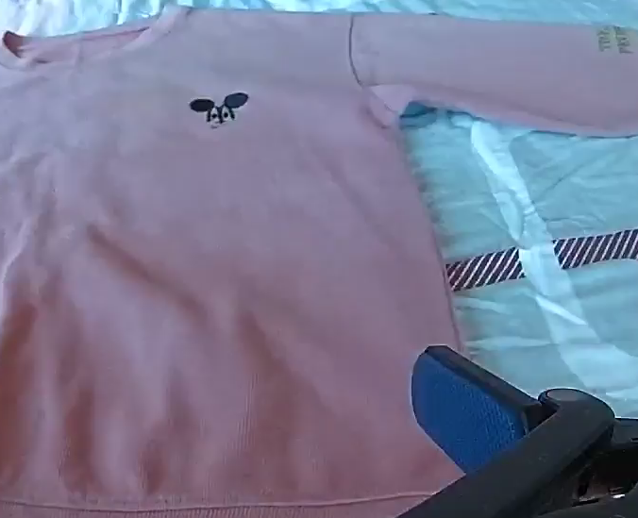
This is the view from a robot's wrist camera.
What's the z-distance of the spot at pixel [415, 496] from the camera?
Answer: Looks like 299 mm.
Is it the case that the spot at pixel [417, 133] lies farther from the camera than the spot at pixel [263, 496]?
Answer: yes
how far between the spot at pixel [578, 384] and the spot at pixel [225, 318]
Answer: Roughly 190 mm.
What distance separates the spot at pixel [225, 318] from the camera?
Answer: Looks like 375 mm.
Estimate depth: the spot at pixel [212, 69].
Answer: The camera is 568 mm from the spot at pixel [212, 69].
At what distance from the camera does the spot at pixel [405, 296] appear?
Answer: About 382 mm.
